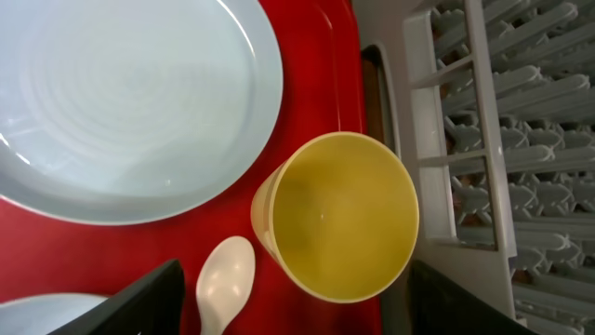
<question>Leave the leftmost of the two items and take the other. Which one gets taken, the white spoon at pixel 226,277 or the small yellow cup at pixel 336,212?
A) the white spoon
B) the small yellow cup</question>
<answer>B) the small yellow cup</answer>
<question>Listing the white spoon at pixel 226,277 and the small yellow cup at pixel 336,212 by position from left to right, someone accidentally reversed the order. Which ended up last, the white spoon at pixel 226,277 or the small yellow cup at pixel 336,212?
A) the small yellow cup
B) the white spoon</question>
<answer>B) the white spoon</answer>
